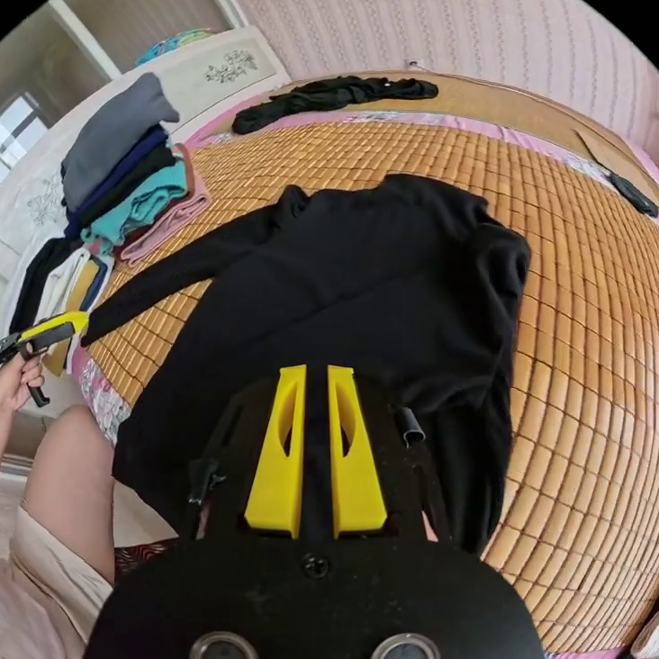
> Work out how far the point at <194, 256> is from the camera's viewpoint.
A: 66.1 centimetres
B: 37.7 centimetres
B: 37.7 centimetres
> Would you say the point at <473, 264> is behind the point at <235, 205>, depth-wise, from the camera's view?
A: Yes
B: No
B: No
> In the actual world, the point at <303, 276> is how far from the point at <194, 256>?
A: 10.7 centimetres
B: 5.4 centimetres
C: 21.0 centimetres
C: 21.0 centimetres
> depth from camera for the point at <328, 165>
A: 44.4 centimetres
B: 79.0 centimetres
A: 44.4 centimetres
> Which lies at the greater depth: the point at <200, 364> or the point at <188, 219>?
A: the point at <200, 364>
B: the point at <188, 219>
B: the point at <188, 219>
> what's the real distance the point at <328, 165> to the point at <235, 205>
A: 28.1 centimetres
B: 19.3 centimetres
B: 19.3 centimetres
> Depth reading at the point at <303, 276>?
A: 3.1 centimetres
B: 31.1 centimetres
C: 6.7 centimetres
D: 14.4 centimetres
B: 31.1 centimetres
